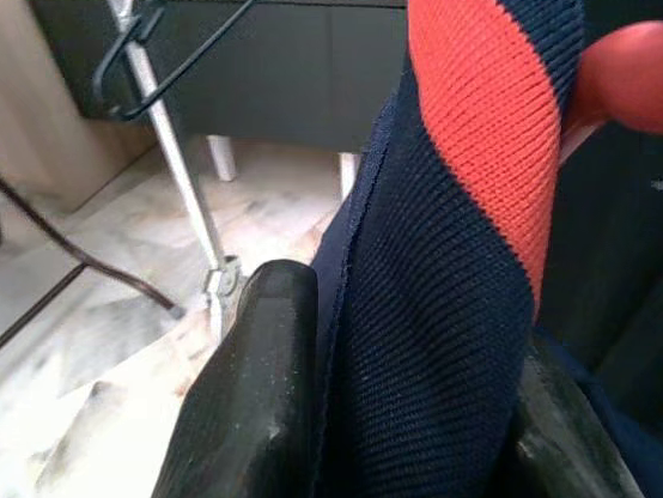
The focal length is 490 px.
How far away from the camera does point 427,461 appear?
0.190 ft

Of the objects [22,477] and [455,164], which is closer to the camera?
[455,164]

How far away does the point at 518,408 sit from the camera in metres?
0.06

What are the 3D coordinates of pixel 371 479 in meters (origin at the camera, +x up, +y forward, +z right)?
(-0.030, 0.062, 0.005)

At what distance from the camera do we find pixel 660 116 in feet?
0.20

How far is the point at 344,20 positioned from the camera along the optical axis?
897mm

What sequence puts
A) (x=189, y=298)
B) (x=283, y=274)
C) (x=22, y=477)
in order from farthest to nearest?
1. (x=189, y=298)
2. (x=22, y=477)
3. (x=283, y=274)

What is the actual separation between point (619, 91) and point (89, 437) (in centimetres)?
101.1

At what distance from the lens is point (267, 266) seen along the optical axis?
0.09 meters

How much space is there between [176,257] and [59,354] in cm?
33.3

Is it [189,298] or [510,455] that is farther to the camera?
[189,298]

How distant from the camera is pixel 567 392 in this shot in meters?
0.06

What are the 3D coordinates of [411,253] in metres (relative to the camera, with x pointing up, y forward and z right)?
(-0.001, 0.061, 0.010)

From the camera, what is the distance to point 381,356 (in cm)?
6.4

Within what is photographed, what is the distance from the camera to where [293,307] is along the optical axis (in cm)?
7.3

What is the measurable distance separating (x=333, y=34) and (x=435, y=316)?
0.96 metres

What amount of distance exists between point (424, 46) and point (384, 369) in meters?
0.04

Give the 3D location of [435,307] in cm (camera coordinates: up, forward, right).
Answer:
(-0.7, 5.8, 1.3)

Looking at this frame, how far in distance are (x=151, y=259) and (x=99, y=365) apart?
30.9cm

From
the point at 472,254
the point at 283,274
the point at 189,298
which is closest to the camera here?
the point at 472,254

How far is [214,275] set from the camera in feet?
2.37

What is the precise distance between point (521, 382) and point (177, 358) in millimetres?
1001

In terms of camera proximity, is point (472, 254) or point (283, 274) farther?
point (283, 274)
